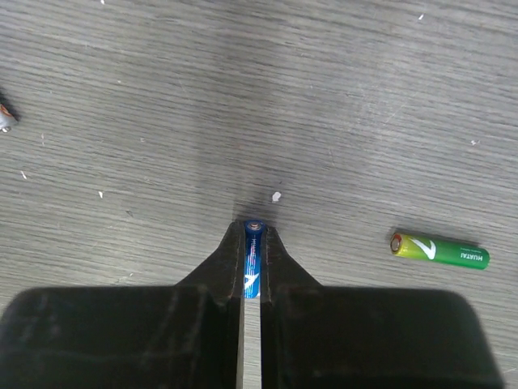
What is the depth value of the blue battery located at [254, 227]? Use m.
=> Looks like 0.14 m.
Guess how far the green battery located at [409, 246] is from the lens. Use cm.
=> That's 14 cm.
